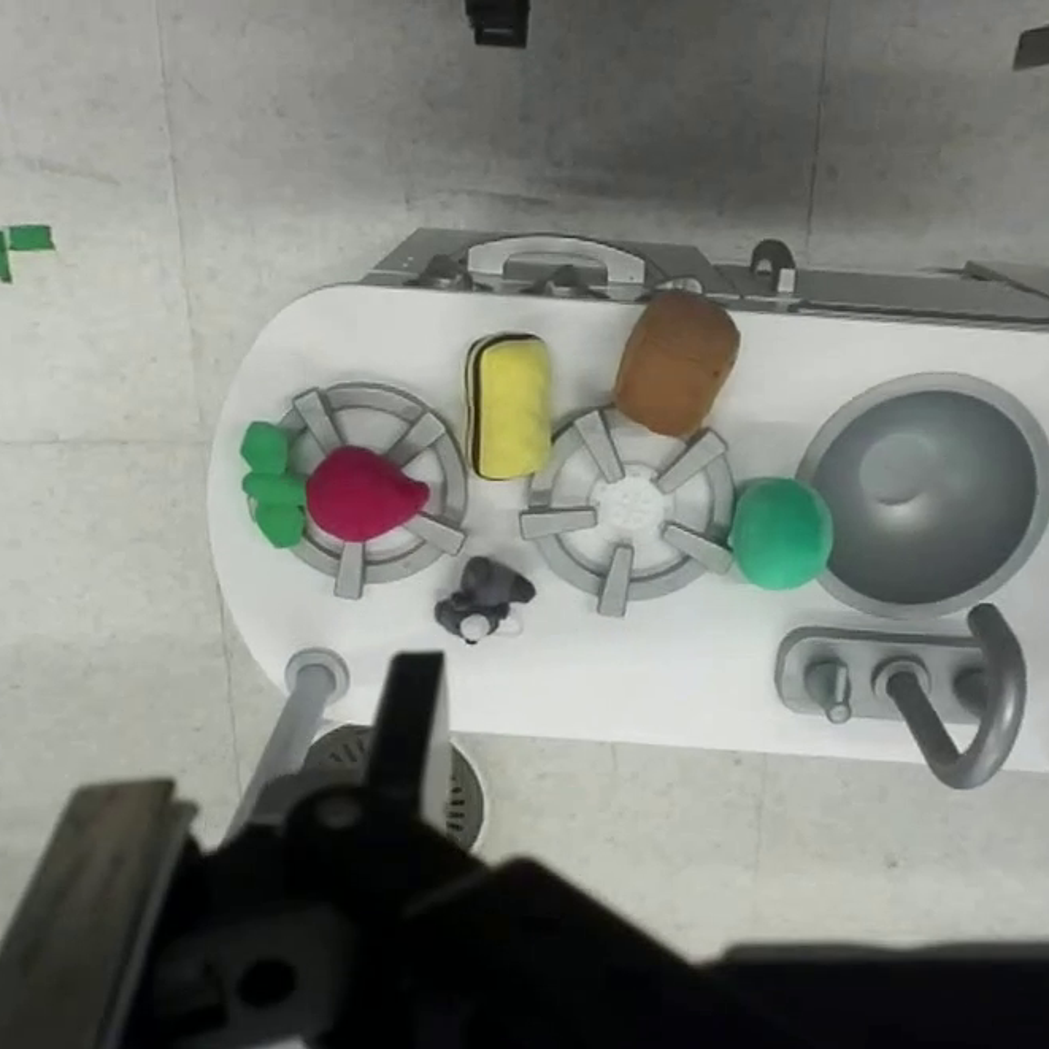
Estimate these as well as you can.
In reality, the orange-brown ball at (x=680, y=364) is 2 inches wide.
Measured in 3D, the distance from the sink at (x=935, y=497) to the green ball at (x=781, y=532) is 5 inches.
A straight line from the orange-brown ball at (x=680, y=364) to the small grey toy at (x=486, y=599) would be 8 inches long.
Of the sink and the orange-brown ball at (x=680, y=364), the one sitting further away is the sink.
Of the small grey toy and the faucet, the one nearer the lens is the faucet.
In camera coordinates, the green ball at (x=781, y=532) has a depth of 27 inches.
